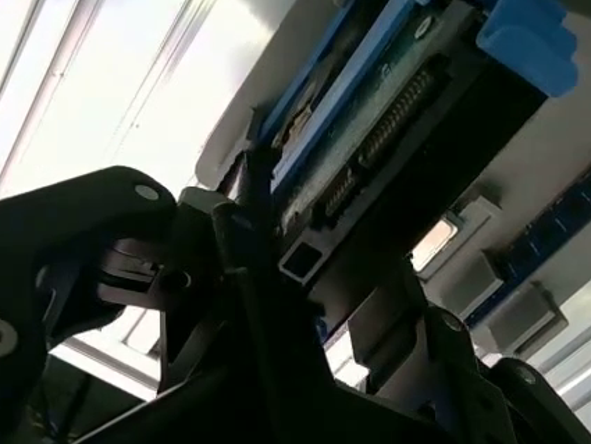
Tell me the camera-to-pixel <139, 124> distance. Somewhere near 27.0cm.
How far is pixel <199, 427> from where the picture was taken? The depth is 7.0cm.
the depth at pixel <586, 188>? Maybe 26.3cm.
